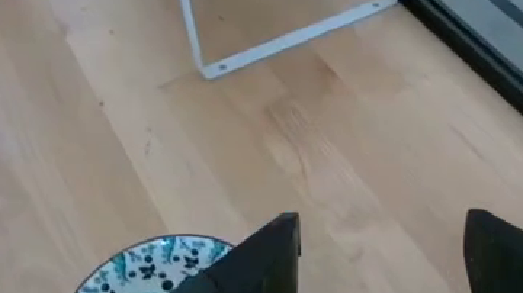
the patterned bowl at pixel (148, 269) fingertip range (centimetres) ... 21.1
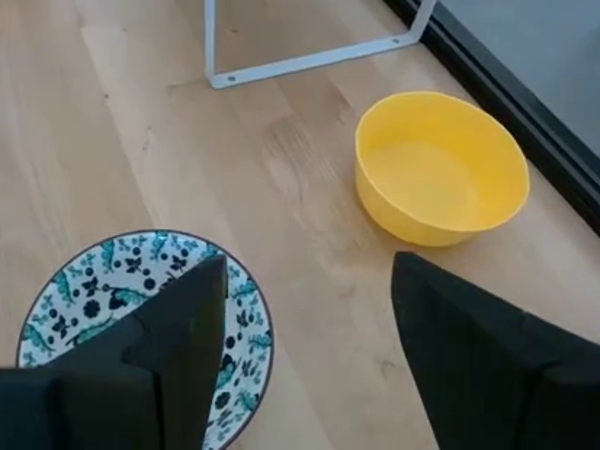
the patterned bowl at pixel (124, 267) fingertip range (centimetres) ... 17.7
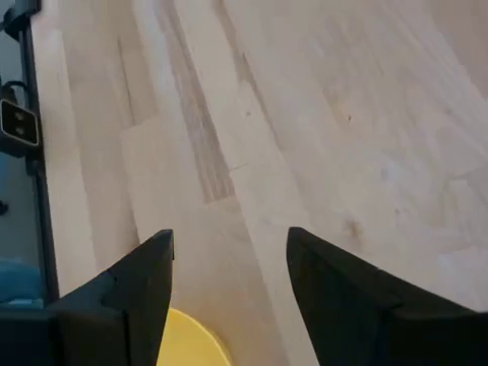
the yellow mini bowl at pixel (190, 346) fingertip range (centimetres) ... 17.7
